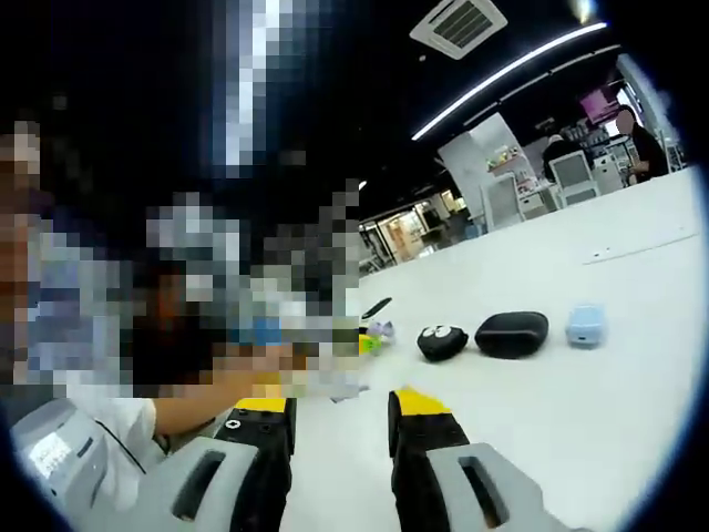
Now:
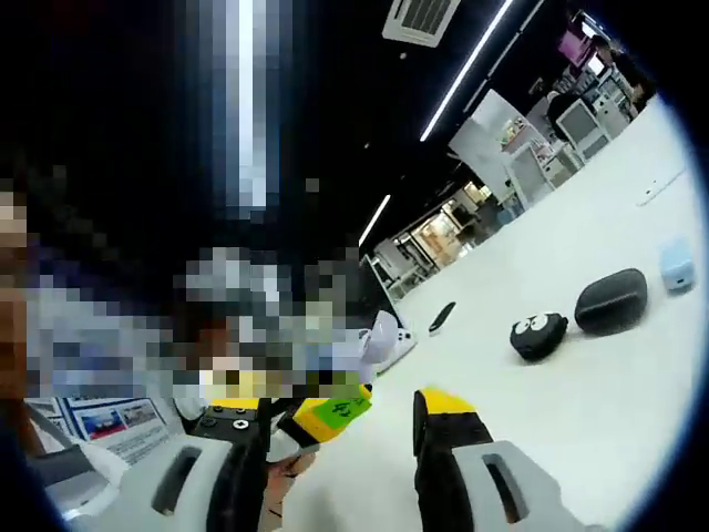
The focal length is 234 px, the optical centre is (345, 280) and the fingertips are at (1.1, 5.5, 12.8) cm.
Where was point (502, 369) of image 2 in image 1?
[405, 362]
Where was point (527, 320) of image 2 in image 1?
[435, 327]
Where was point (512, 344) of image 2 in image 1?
[418, 343]
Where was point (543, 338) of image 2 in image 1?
[443, 345]
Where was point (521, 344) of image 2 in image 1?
[425, 344]
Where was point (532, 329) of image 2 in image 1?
[435, 335]
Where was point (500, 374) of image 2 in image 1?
[403, 365]
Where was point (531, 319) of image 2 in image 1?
[437, 327]
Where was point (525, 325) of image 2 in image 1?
[432, 330]
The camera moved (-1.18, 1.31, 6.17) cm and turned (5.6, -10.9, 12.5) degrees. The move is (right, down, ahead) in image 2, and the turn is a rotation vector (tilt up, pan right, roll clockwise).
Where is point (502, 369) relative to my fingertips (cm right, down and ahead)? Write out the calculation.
Same point in image 1: (405, 362)
Lens distortion: too large to triangulate
Depth by eye ≈ 21.0 cm
Right of the camera ≈ 18.0 cm
Down from the camera ≈ 10.2 cm
From the fingertips = (right, down, depth) - fingertips = (18.0, 10.2, 21.0) - (1.1, 5.5, 12.8) = (16.9, 4.7, 8.2) cm
Would the fingertips close on that exact spot? no
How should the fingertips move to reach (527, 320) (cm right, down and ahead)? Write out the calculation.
Same point in image 1: (435, 327)
Lens distortion: too large to triangulate
Depth by eye ≈ 19.5 cm
Right of the camera ≈ 19.8 cm
Down from the camera ≈ 4.4 cm
From the fingertips = (right, down, depth) - fingertips = (19.8, 4.4, 19.5) - (1.1, 5.5, 12.8) = (18.7, -1.1, 6.7) cm
Would the fingertips close on that exact spot? no
